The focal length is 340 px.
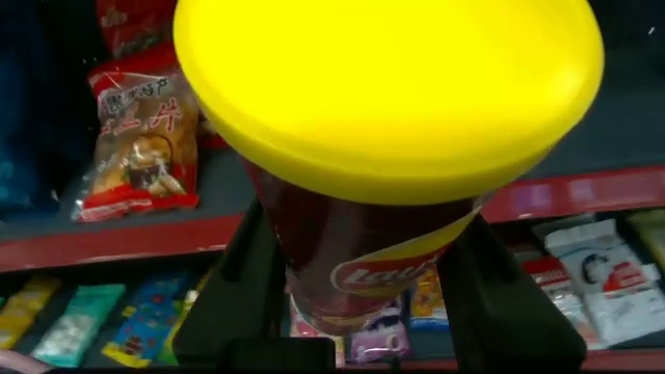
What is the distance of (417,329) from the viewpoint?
0.651 m

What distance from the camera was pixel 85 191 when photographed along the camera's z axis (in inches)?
18.99

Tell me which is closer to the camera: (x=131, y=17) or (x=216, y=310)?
(x=216, y=310)

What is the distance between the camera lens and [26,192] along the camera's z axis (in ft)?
1.576

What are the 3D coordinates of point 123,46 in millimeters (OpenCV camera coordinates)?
(-350, -246, 557)

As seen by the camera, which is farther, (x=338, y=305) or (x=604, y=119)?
(x=604, y=119)

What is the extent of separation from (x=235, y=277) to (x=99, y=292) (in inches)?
39.93

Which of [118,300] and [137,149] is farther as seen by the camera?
[118,300]

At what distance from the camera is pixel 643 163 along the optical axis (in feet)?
1.037

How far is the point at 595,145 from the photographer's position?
0.352 metres

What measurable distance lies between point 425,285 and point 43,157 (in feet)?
2.310

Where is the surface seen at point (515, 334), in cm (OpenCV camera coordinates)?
(3.6, 2.7, 6.6)

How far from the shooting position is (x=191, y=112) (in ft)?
1.588

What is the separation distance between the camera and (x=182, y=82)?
0.478 metres

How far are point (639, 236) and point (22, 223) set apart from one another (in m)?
1.128

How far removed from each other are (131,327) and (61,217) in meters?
0.409

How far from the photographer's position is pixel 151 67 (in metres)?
0.496
